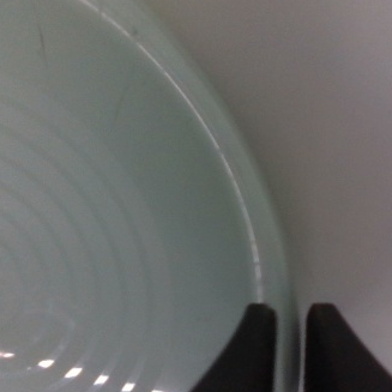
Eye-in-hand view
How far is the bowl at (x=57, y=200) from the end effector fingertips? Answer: about 6.9 cm
